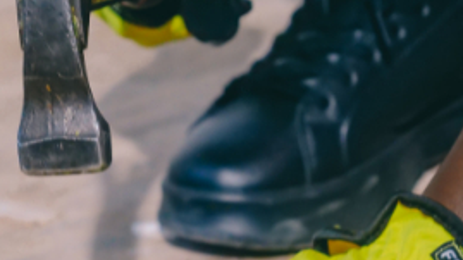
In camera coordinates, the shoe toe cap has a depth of 80.0cm.
